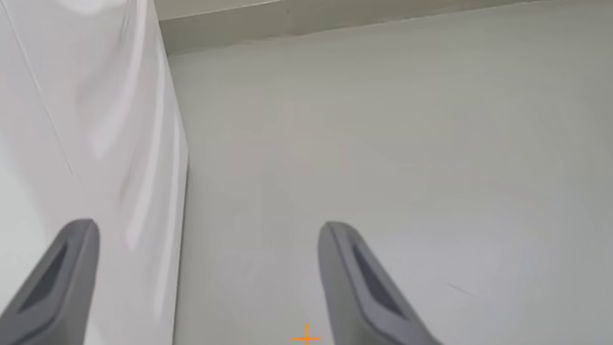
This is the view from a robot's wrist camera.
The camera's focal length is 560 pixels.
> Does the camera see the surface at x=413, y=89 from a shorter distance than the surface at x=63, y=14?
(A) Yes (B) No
B
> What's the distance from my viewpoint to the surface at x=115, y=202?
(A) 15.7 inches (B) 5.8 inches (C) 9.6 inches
A
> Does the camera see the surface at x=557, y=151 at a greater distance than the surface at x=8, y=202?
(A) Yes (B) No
A
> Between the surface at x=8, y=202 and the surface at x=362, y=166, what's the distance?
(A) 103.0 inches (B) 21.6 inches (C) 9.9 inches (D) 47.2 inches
B
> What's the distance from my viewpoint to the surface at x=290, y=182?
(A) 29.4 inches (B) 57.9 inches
A
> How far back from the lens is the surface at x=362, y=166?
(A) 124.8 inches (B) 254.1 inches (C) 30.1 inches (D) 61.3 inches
C
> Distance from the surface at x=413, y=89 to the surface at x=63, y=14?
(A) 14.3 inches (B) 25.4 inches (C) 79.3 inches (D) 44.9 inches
B
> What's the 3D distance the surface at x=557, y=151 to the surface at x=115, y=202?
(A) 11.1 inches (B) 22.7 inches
B
